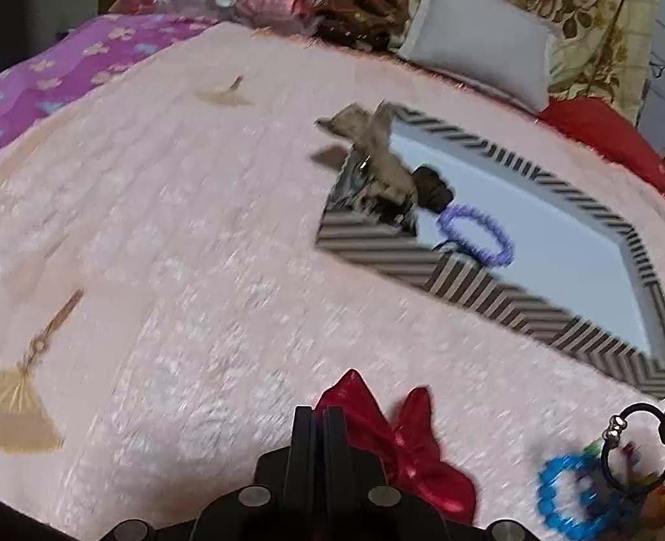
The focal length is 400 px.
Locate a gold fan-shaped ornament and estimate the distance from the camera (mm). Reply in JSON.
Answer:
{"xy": [11, 399], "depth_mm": 144}

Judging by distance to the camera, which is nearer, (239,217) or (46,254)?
(46,254)

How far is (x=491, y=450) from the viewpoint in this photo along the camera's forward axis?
191 millimetres

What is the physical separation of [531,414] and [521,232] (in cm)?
19.1

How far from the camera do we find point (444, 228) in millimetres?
309

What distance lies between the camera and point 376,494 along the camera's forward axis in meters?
0.074

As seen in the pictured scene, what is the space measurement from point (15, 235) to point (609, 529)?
437 millimetres

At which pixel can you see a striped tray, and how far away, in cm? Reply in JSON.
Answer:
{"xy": [508, 296], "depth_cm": 23.8}

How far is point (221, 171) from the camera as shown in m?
0.309

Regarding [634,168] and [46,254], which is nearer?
[46,254]

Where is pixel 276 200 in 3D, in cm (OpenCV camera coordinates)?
(-4.2, -5.3, 29.6)

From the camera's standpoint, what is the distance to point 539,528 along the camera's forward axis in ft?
0.530

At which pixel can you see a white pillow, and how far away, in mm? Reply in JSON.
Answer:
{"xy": [482, 38], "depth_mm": 836}

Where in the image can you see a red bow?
(405, 451)

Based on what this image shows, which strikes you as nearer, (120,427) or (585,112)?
(120,427)

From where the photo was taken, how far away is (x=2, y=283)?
186 millimetres

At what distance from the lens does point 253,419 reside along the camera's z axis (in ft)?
0.578

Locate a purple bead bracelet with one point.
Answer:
(476, 235)

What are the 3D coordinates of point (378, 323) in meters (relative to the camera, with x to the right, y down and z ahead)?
(0.028, 0.031, 0.236)

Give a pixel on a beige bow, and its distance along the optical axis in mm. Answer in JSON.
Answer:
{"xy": [373, 141], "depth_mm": 300}

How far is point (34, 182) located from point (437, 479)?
13.69 inches

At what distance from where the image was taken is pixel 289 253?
25.8 centimetres

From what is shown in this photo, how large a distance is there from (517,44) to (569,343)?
94.7 cm
